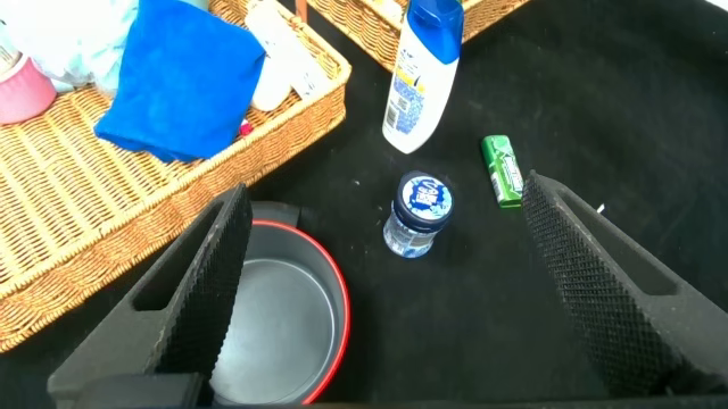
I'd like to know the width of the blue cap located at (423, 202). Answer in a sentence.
A grasp on the blue cap located at (423, 202) requires a jaw opening of about 0.045m.
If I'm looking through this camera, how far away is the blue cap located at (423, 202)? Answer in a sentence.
The blue cap located at (423, 202) lies at roughly 0.291m from the camera.
